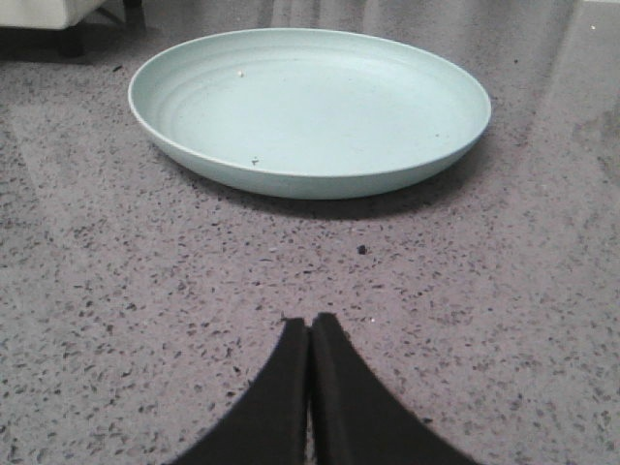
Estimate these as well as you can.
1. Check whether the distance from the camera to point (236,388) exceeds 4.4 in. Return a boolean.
True
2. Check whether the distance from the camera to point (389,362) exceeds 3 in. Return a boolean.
True
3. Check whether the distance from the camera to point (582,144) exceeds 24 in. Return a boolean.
False
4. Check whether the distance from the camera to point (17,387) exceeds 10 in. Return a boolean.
False
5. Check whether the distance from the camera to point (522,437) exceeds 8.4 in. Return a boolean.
False
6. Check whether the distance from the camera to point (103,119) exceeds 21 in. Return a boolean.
False
